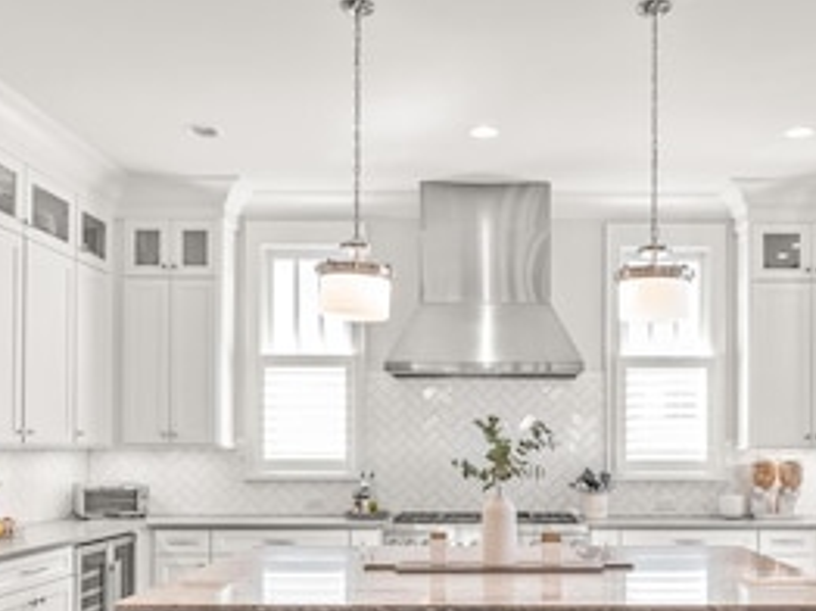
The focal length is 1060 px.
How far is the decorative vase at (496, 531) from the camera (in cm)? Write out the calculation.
Edges: (498, 488), (498, 564)
True size ~ 27.5 cm
Apparent size = 564 - 488 = 76 px
Depth = focal length * true size / apparent size = 1060 * 27.5 / 76 = 383.6 cm
